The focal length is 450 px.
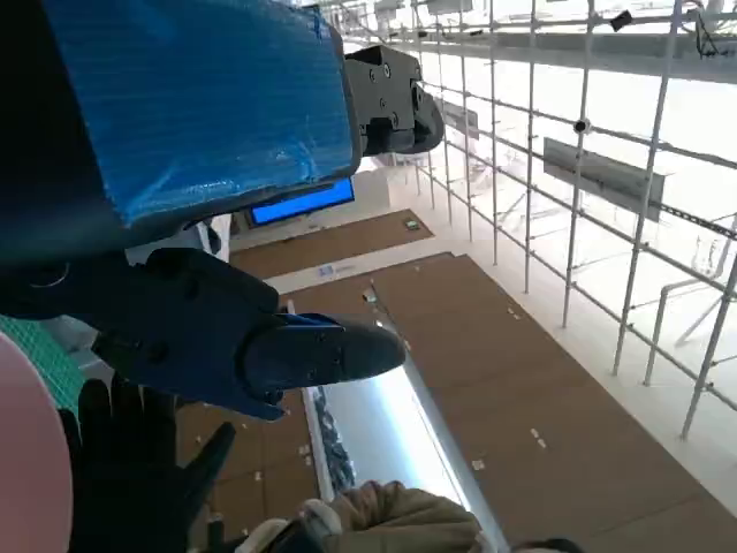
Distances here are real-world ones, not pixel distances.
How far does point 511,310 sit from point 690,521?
1.558 m

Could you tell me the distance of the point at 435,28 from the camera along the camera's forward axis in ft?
13.745

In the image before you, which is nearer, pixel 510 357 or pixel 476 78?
pixel 510 357

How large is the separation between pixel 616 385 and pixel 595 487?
0.891 meters

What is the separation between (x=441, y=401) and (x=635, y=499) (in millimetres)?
1006

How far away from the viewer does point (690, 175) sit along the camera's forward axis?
96.48 inches

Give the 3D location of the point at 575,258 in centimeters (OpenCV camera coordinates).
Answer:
(156.1, -15.5, 337.5)

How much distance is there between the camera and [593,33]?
2673 mm

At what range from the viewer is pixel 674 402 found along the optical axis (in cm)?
255.8

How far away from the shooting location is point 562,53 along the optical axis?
2943mm

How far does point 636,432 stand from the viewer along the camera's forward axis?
2.234 m

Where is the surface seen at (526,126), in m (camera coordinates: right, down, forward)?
(1.256, -1.203, 3.534)

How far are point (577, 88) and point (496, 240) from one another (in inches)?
56.59

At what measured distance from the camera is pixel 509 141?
3743 millimetres

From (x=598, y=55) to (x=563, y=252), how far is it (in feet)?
4.577

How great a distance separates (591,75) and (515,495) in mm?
2559

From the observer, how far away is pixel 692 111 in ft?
7.698

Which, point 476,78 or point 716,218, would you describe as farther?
point 476,78

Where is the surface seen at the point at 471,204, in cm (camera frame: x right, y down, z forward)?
(101.2, -72.4, 437.4)

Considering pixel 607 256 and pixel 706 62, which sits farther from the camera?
pixel 607 256

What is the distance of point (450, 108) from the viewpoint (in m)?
4.450
